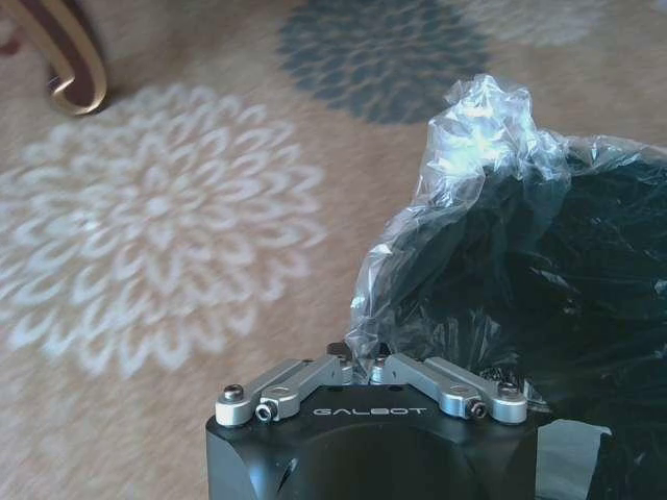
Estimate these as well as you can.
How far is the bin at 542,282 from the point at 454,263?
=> 2.3 inches
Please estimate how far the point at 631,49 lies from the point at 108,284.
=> 37.8 inches
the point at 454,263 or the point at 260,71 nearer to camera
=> The point at 454,263
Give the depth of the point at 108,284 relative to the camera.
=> 19.7 inches
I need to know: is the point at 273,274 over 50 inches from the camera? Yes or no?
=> No
